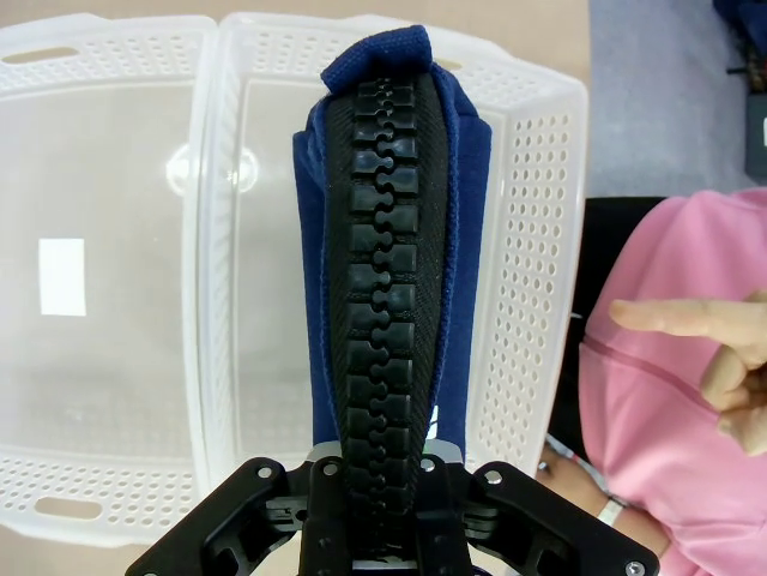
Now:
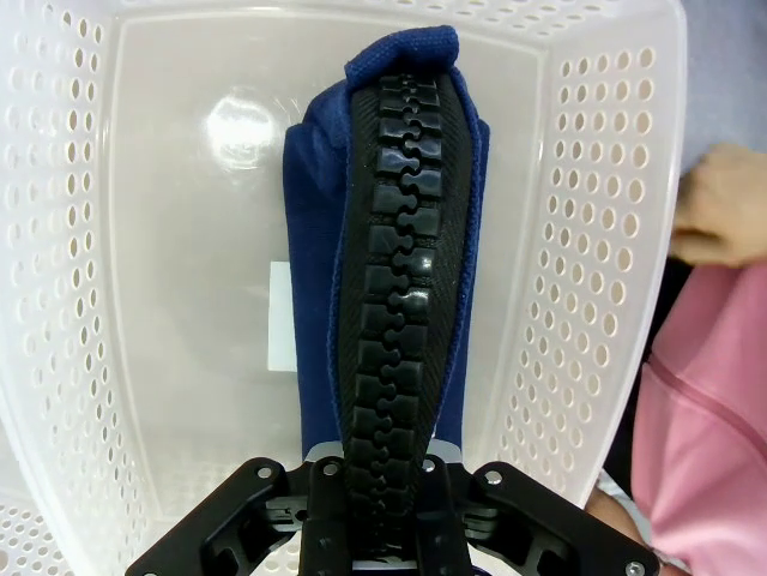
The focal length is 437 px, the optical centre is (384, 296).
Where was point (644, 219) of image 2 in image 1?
[565, 209]
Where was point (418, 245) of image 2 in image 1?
moved
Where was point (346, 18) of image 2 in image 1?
hidden
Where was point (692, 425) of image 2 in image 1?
[624, 380]
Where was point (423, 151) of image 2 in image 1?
moved
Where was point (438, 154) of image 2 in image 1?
moved
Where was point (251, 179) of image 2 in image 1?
hidden
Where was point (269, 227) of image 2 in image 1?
hidden
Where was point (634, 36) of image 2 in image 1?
[559, 108]
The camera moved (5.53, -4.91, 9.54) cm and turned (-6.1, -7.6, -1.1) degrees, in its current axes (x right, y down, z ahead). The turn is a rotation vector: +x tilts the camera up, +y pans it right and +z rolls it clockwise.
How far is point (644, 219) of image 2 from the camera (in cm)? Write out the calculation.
In image 1: (565, 209)
Lens distortion: too large to triangulate
Estimated depth ≈ 12.7 cm
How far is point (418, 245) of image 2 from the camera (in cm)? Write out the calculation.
In image 1: it moved, so can't triangulate
Estimated depth ≈ 7.5 cm
